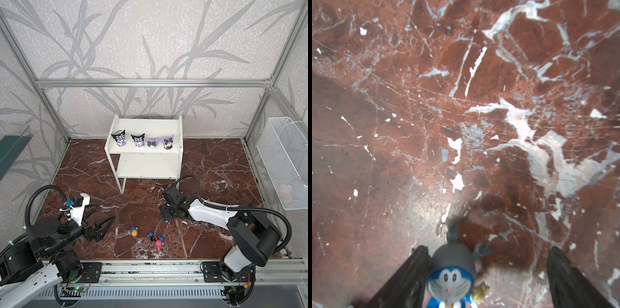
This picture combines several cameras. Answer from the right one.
in gripper frame, up/down to the grey-headed toy near (x=452, y=262)?

0.2 inches down

The grey-headed toy near (x=452, y=262) is on the left or the right of the end effector?

left

